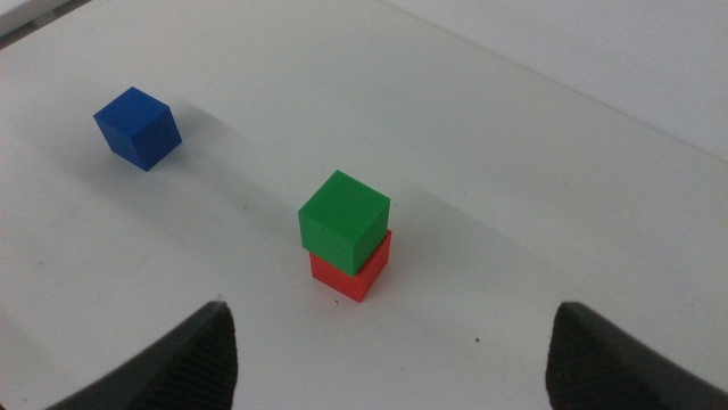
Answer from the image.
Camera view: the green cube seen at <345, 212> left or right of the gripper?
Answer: left
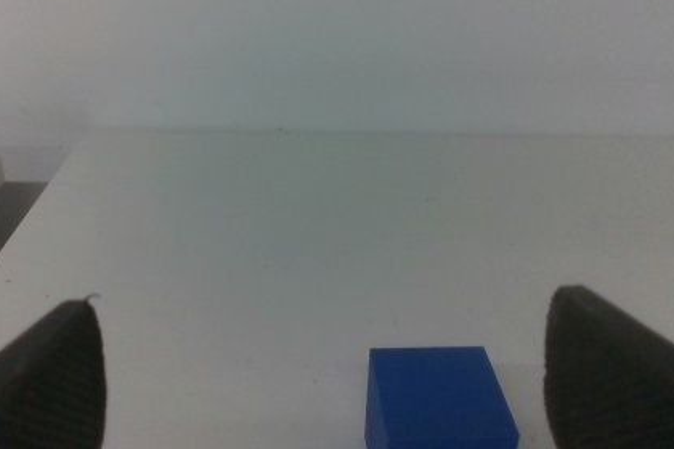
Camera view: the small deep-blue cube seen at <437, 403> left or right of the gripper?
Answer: right
